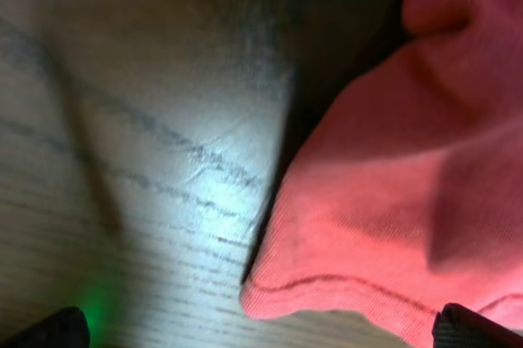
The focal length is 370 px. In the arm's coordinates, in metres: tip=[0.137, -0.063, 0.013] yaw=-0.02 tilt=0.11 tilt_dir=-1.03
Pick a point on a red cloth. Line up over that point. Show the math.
Red cloth: pixel (448, 204)
Spot straight below the gripper: (254, 263)
Offset right in the image ≈ 0.055 m
Offset up in the image ≈ 0.023 m
Image right, in the arm's axes = (cos(yaw), sin(yaw)) = (cos(-0.02), sin(-0.02)) = (1.000, -0.020)
Image up, in the arm's axes = (-sin(yaw), cos(yaw)) = (0.020, 1.000)
Move = offset right · image right + offset up · image up = 0.055 · (1.000, -0.020) + 0.023 · (0.020, 1.000) = (0.055, 0.022) m
Goal = tip + move = (0.137, -0.063) + (0.055, 0.022) = (0.192, -0.041) m
Distance to move = √(0.055² + 0.022²) = 0.059 m
Lined up already (within 0.02 m)? 0.059 ≥ 0.02, so no
